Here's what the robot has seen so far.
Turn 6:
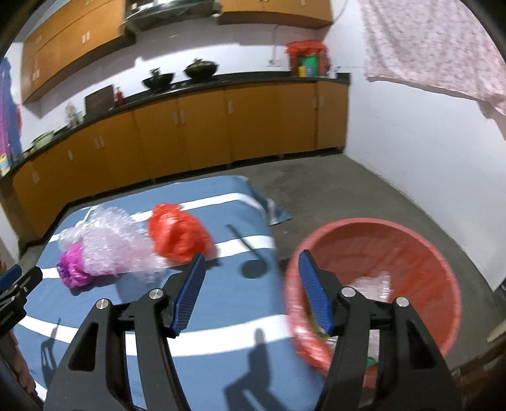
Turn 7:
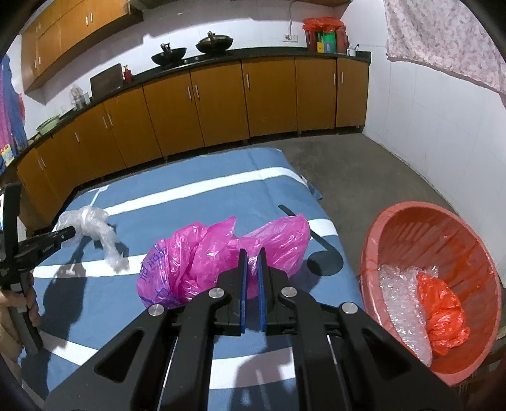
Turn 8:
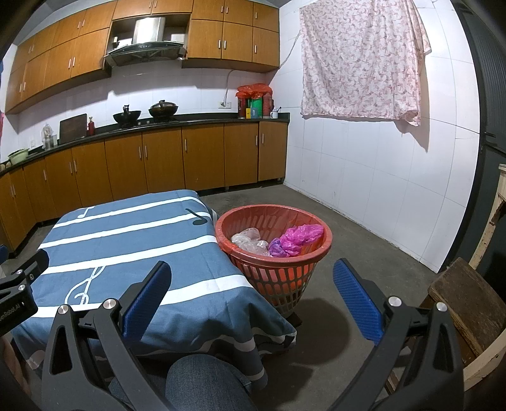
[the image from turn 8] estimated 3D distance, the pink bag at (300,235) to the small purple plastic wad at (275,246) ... 0.06 m
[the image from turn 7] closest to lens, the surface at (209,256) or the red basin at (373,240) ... the surface at (209,256)
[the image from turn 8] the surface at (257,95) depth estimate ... 2.07 m
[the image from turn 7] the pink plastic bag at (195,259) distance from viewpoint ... 0.12 m
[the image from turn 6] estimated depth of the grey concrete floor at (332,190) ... 1.31 m
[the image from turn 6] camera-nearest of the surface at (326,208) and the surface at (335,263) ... the surface at (335,263)
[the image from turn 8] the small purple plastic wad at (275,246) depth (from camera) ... 0.44 m
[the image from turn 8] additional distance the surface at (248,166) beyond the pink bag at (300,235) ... 1.61 m
